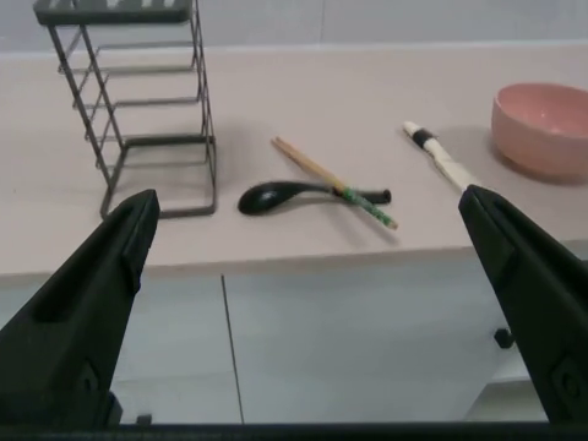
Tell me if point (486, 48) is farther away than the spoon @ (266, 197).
yes

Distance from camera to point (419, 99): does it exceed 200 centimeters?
no

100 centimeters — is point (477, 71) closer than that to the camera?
yes

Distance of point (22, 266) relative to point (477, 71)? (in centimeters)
77.5

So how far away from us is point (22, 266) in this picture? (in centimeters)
35.3

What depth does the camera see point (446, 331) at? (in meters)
0.503

